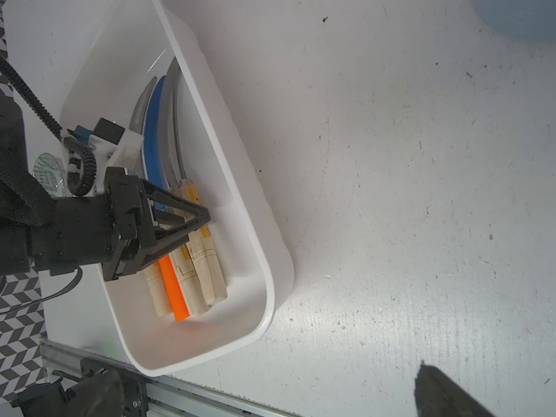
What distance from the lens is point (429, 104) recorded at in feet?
0.746

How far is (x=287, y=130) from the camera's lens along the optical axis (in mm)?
276

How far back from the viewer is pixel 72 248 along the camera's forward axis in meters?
0.211

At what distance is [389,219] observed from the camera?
245 mm

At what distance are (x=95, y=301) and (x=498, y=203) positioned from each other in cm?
54.1

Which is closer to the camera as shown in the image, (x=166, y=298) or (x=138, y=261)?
(x=138, y=261)

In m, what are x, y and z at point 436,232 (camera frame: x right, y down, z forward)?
(0.115, 0.017, 0.232)

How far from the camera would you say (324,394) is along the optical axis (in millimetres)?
281

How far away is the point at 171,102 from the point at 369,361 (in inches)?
12.85

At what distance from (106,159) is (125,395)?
360 mm

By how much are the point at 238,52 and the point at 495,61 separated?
0.206 m

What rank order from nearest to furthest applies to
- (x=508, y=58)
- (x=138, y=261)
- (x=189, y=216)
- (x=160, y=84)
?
(x=508, y=58) → (x=138, y=261) → (x=189, y=216) → (x=160, y=84)

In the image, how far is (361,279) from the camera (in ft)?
0.845

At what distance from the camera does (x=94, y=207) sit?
22.3 centimetres

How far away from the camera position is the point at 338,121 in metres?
0.256

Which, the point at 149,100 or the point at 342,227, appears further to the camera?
the point at 149,100

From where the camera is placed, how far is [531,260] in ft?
0.683

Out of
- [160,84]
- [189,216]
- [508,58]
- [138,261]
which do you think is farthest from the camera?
[160,84]

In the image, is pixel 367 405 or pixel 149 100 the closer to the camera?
pixel 367 405

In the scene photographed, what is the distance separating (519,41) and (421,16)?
0.061 meters

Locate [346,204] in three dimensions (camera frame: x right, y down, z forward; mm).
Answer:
(57, -3, 258)

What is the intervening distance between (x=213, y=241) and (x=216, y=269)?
29mm

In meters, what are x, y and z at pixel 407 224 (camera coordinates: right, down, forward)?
(0.098, 0.012, 0.239)
